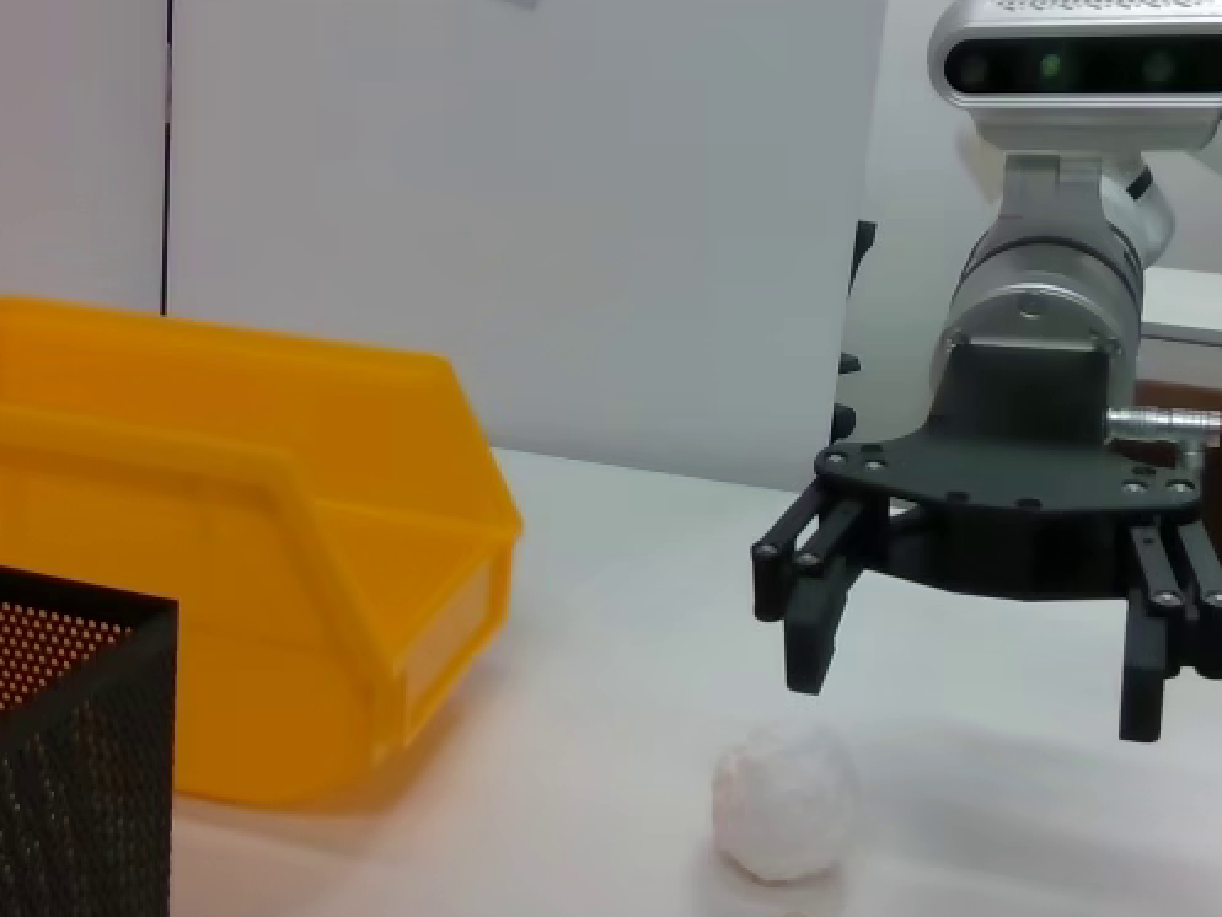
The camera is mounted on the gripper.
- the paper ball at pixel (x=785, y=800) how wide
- About 4 centimetres.
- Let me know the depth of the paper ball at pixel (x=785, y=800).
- About 47 centimetres.
